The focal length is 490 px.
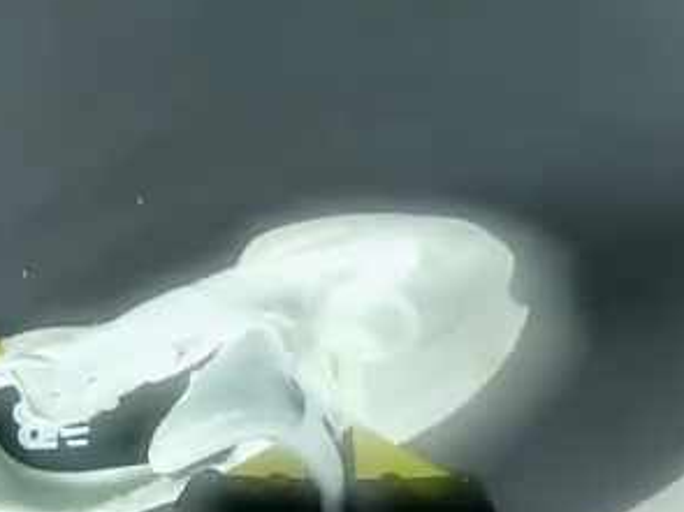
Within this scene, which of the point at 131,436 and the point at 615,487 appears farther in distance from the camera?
the point at 615,487

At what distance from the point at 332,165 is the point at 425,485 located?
0.557 feet

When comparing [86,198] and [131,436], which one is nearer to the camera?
[131,436]

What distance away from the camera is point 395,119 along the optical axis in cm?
23.0

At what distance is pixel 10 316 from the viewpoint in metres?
0.237

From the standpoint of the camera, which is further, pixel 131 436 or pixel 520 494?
pixel 520 494

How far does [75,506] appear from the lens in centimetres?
18.8

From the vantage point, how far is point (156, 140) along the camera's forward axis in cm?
23.1

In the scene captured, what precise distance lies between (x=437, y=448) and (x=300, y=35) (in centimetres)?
22.3

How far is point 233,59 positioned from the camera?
228 mm

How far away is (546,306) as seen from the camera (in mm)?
236

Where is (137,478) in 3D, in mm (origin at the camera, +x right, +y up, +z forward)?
(-99, -108, 206)

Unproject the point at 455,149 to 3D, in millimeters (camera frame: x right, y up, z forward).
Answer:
(56, 52, 231)

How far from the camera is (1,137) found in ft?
0.758

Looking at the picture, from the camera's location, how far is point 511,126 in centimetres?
23.0

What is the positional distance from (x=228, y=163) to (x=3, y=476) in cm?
20.2

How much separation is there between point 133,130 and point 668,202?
296mm

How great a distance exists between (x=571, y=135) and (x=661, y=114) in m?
0.067

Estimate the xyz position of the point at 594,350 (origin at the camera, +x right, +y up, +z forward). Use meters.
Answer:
(0.137, -0.052, 0.237)

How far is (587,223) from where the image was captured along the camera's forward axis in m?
0.233

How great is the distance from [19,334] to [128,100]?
5.83 inches
